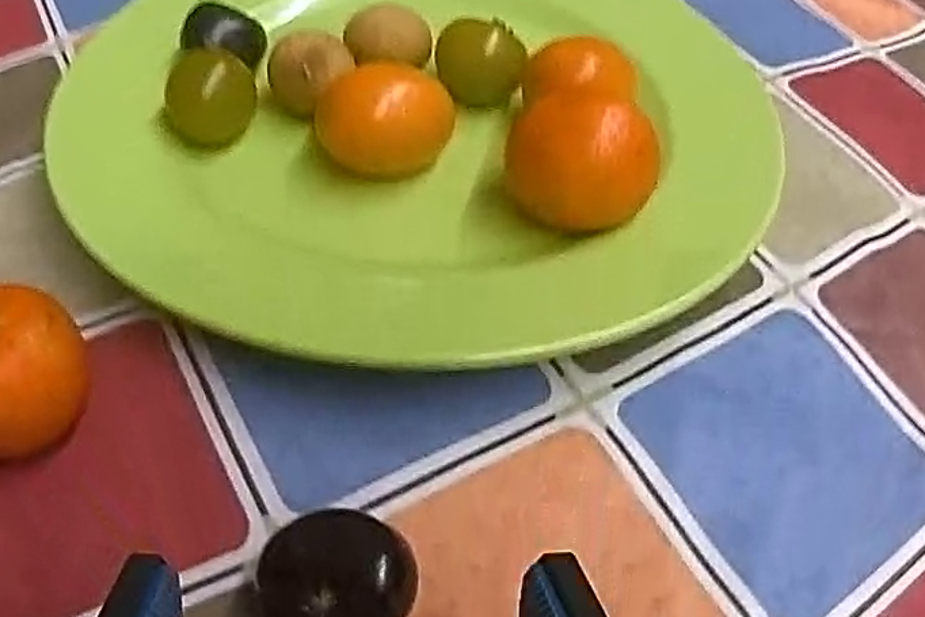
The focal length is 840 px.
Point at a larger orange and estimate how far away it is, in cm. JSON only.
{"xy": [387, 120], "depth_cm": 21.2}
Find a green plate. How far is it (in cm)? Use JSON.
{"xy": [258, 242], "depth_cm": 20.5}
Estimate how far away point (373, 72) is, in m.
0.21
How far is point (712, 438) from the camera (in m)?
0.18
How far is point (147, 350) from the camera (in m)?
0.20
